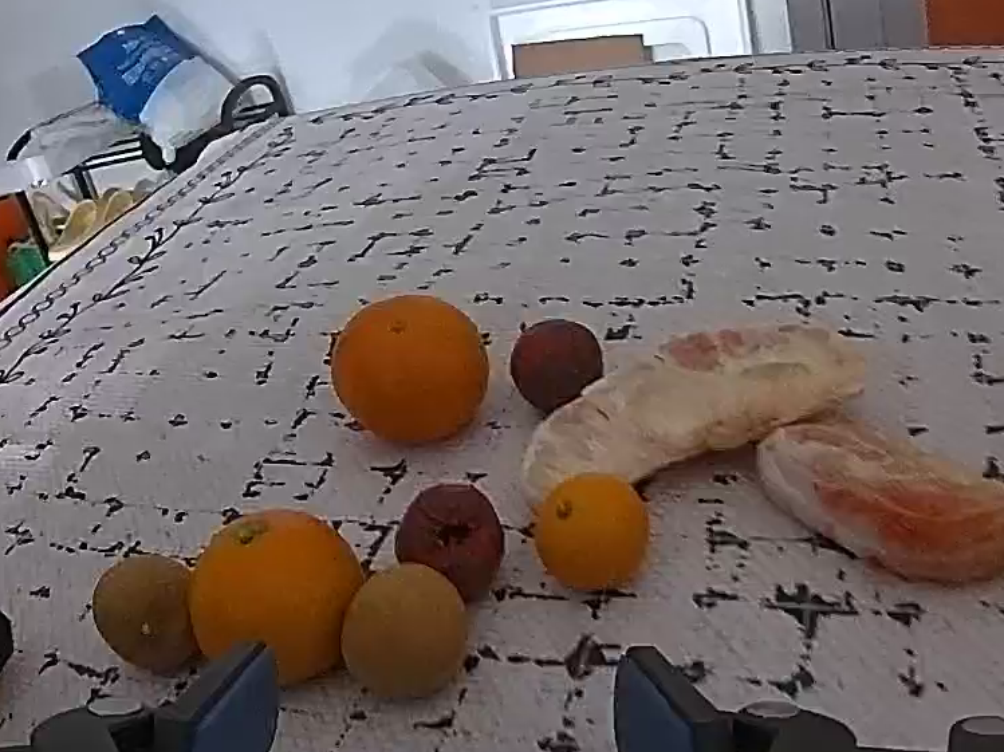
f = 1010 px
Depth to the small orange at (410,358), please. Depth: 26.1cm.
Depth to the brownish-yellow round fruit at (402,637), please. Depth: 19.4cm.
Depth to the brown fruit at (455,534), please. Depth: 21.7cm.
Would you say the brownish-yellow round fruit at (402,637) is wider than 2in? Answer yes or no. No.
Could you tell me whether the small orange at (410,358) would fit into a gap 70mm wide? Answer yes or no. Yes.
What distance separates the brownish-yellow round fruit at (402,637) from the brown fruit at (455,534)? Roughly 3.1cm in a straight line.
